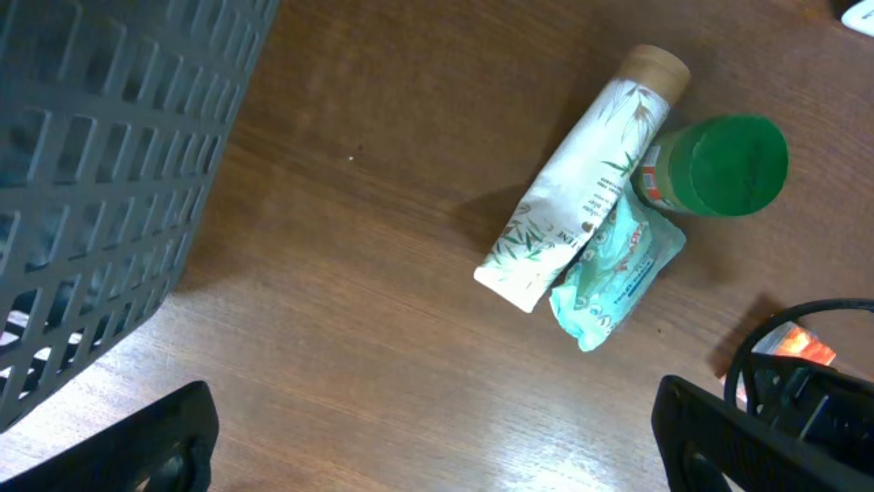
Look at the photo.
- in-plane offset from the tool axis to the grey basket at pixel (126, 70): 124 mm left and 58 mm up
- fingertip-to-packet at pixel (635, 243) lateral offset: 145 mm right
- the grey basket at pixel (126, 70) offset from the fingertips along pointing direction: 118 mm
- end effector approach distance the packet at pixel (635, 243): 221 mm
